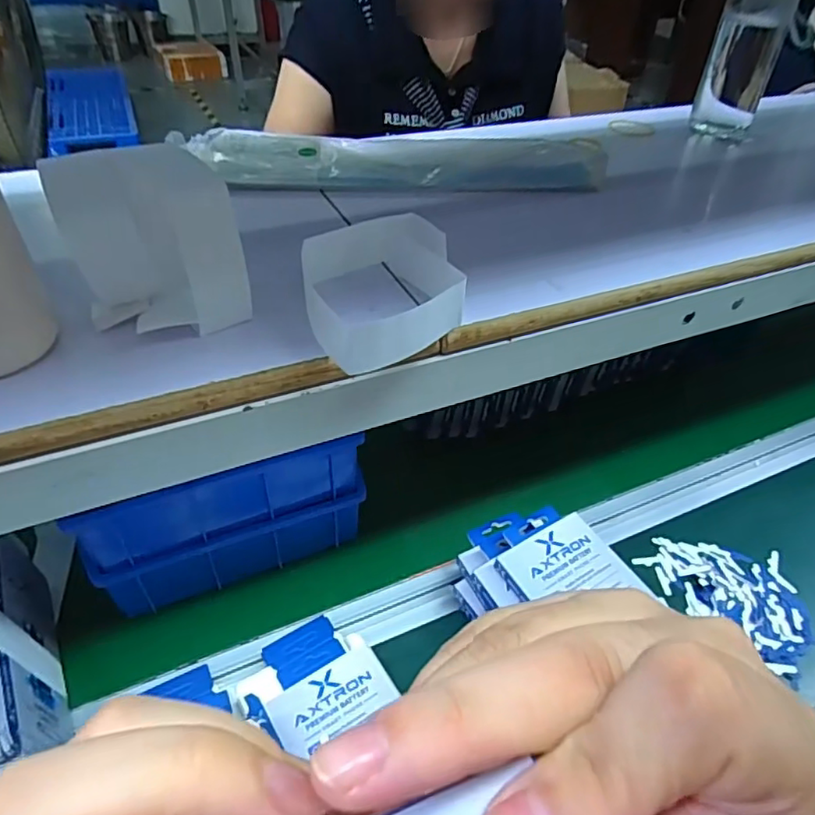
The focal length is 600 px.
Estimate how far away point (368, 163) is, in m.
0.464
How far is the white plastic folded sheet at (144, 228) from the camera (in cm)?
28.4
